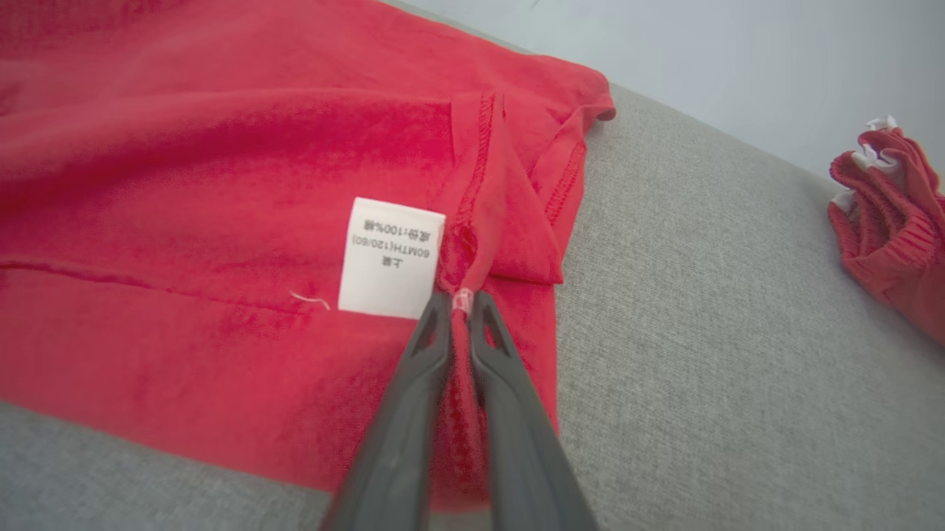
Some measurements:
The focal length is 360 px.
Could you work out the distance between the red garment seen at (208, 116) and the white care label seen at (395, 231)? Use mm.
70 millimeters.

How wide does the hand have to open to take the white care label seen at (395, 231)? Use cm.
2.6 centimeters.

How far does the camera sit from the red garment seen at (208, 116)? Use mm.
109 millimeters.

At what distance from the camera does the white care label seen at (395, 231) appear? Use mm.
103 millimeters.

